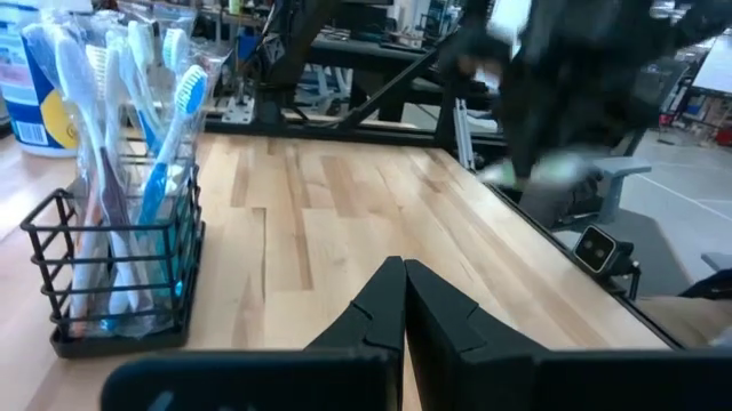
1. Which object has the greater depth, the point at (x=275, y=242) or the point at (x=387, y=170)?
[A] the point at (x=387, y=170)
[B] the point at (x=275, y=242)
[A] the point at (x=387, y=170)
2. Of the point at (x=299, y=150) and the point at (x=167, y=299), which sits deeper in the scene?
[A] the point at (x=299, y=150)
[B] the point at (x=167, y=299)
[A] the point at (x=299, y=150)
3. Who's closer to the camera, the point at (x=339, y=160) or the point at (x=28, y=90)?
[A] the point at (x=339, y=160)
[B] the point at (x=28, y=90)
[B] the point at (x=28, y=90)
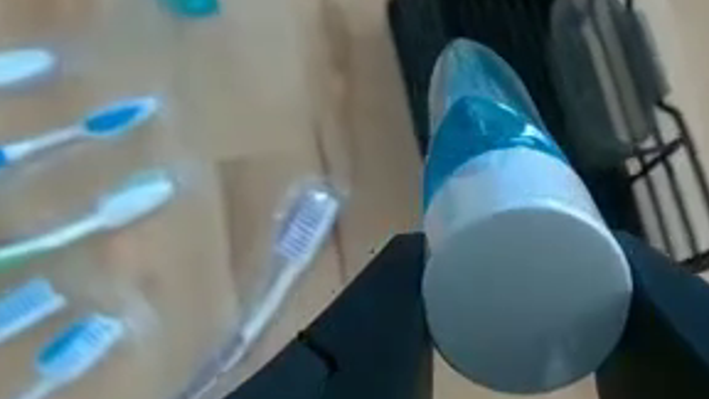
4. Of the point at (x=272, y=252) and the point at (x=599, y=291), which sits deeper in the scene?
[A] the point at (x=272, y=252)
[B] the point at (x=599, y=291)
[A] the point at (x=272, y=252)
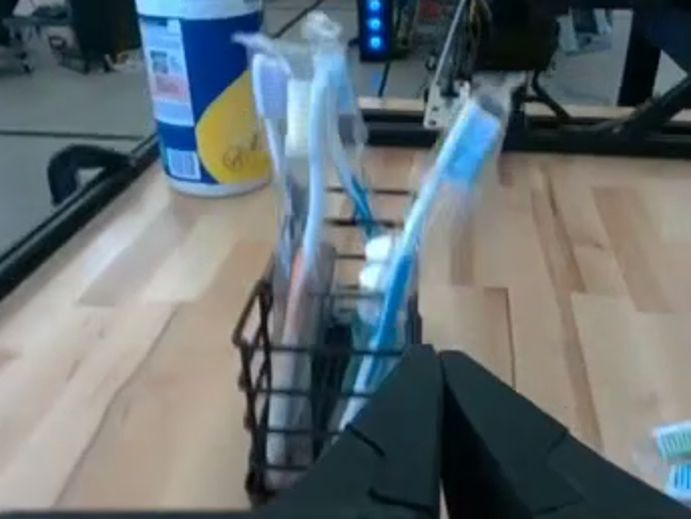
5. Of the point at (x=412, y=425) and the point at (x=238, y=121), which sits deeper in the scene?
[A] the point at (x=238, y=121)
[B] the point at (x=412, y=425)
[A] the point at (x=238, y=121)
